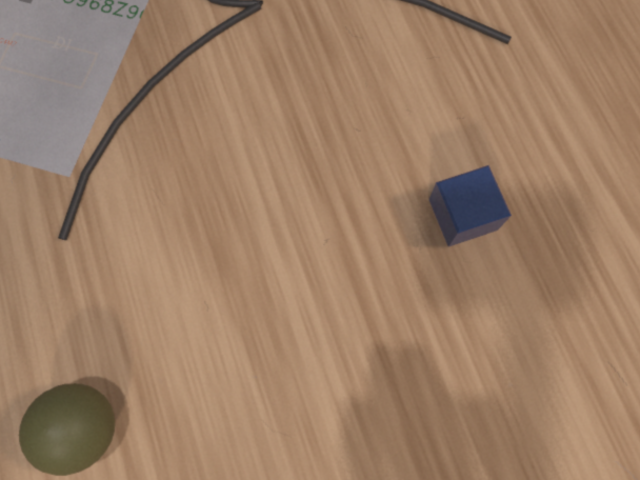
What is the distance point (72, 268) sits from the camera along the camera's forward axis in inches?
12.50

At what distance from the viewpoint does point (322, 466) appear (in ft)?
0.928

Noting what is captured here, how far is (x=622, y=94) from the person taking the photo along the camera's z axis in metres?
0.330

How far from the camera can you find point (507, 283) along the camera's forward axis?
0.303 meters

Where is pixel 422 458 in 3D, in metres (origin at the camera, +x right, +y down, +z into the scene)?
(0.052, 0.111, 0.282)

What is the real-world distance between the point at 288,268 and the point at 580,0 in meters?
0.249

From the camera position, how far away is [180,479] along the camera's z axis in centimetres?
28.5

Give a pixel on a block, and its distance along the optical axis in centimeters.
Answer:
[468, 205], 28.5 centimeters

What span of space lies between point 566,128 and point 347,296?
16.3 cm

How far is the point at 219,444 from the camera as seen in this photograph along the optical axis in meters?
0.288

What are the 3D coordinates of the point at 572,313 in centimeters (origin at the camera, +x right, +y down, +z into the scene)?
(13.5, 3.9, 29.7)

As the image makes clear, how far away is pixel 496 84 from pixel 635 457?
0.217 metres

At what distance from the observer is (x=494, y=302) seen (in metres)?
0.301

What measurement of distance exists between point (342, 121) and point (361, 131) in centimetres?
1.3

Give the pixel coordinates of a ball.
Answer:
(66, 428)

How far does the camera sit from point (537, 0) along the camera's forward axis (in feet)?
1.148
